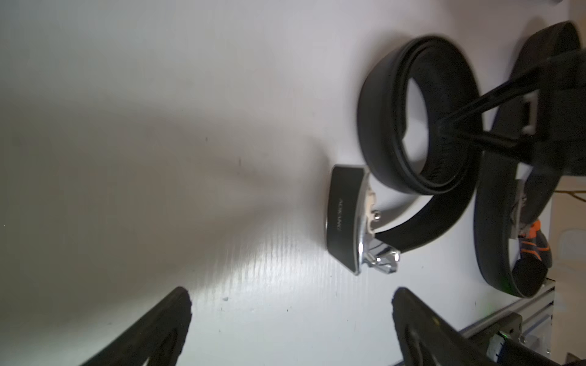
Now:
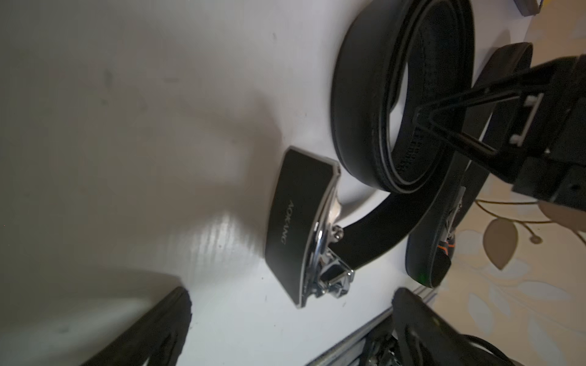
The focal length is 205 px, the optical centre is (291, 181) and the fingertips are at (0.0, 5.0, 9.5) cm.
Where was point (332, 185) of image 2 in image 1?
[365, 180]
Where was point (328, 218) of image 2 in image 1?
[366, 204]
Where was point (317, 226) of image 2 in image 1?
[360, 212]
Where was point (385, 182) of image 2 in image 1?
[415, 187]
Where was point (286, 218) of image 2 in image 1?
[338, 211]
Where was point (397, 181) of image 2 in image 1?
[427, 185]
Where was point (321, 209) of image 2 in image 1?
[360, 199]
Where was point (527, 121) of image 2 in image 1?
[530, 114]
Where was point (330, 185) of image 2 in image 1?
[363, 180]
